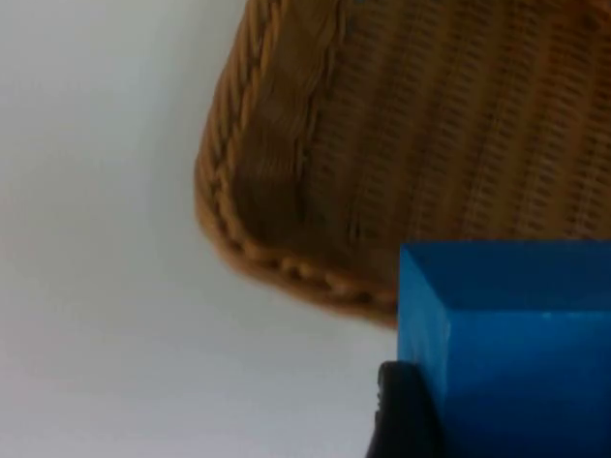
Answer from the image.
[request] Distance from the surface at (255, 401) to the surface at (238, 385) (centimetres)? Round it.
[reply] 1
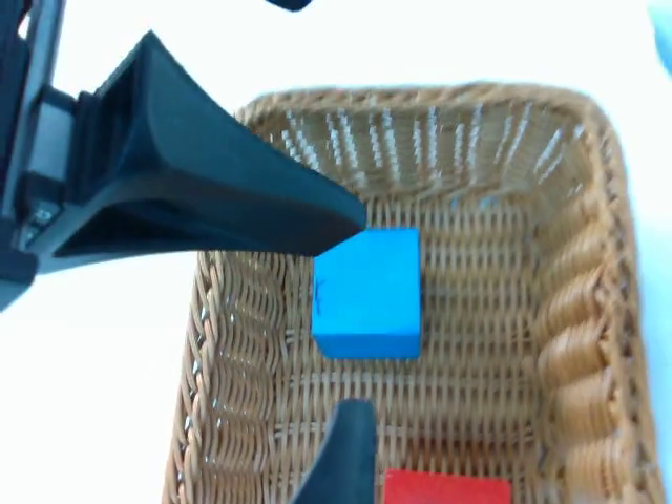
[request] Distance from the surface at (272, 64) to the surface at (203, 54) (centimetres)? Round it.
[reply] 5
